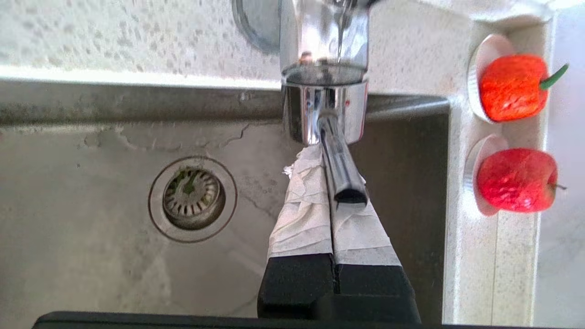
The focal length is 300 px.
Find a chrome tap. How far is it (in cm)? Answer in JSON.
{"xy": [323, 24], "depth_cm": 14.2}
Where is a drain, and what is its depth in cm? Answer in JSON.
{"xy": [192, 198], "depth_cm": 41.0}
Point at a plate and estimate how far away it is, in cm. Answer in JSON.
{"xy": [494, 48], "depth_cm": 36.2}
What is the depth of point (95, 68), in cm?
16.2
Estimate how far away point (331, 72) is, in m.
0.145
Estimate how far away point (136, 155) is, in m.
0.367
